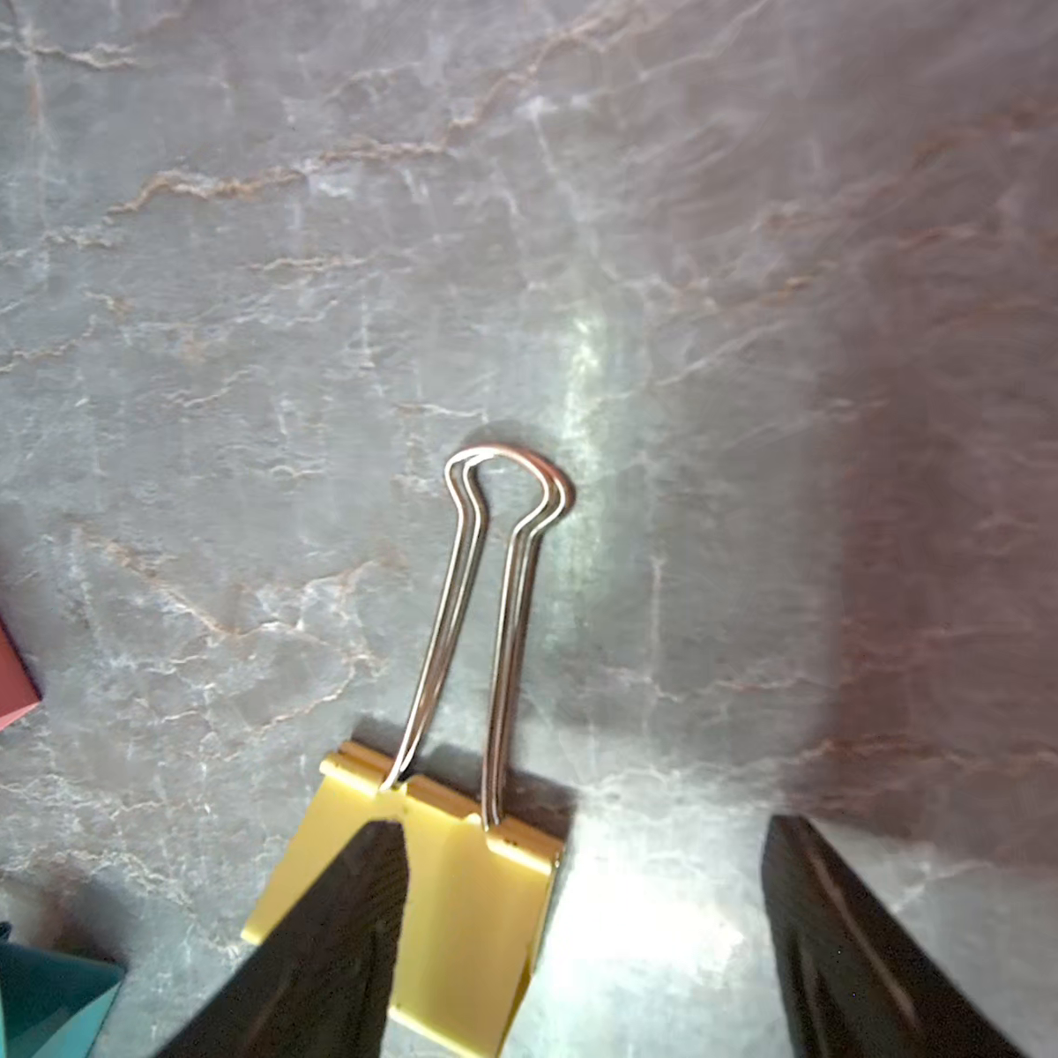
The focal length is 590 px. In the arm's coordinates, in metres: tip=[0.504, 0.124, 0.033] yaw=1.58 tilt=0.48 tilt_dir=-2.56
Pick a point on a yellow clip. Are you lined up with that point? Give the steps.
Yellow clip: at (465, 907)
Going straight down, the gripper lands at: (607, 800)
Offset right in the picture ≈ -0.024 m
Offset up in the picture ≈ -0.018 m
Picture right, in the arm's axes = (cos(yaw), sin(yaw)) = (cos(1.58), sin(1.58)) = (-0.009, 1.000)
Picture up, in the arm's axes = (-sin(yaw), cos(yaw)) = (-1.000, -0.009)
Move = offset right × picture right + offset up × picture up = -0.024 × (-0.009, 1.000) + (-0.018) × (-1.000, -0.009) = (0.018, -0.024) m
New position = tip + move = (0.504, 0.124) + (0.018, -0.024) = (0.522, 0.100) m
Distance to move = √(0.018² + (-0.024)²) = 0.030 m
Lined up (within 0.02 m)? 0.030 ≥ 0.02, so no
